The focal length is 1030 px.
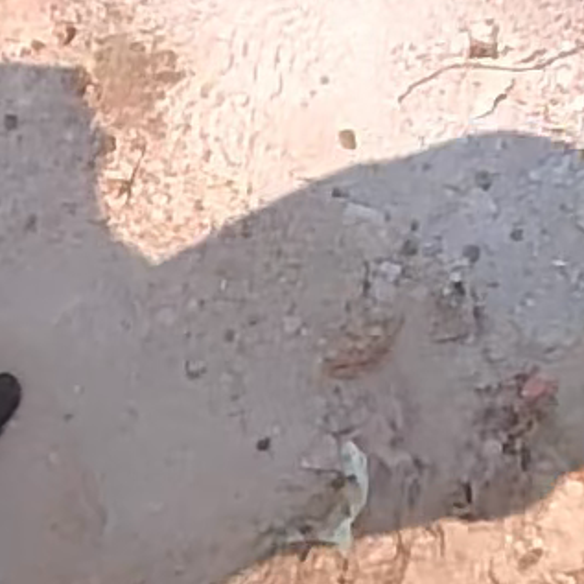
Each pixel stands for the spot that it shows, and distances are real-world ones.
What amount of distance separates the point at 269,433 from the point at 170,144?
0.542 feet

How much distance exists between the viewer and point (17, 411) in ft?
1.473

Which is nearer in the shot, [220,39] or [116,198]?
[116,198]

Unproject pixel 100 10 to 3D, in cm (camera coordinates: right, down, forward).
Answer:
(-10.7, -15.8, 57.4)

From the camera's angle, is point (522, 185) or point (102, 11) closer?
point (522, 185)

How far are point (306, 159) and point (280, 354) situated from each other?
0.364 feet

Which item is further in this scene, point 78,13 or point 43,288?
point 78,13

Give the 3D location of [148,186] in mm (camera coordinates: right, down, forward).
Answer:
(-71, -52, 515)

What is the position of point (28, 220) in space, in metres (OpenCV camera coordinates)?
(-0.126, -0.035, 0.503)

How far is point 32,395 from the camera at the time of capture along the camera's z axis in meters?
0.452

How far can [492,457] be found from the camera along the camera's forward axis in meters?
0.544

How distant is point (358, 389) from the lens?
1.517ft

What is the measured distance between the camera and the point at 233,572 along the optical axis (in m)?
0.450

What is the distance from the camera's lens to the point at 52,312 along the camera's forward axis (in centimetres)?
47.1

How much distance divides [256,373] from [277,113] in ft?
0.496

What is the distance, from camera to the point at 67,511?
0.432m

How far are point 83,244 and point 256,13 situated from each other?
175 mm

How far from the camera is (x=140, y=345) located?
0.466m

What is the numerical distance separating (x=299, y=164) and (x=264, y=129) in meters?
0.030

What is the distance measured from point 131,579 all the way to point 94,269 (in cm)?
14.1

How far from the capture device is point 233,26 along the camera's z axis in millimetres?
571
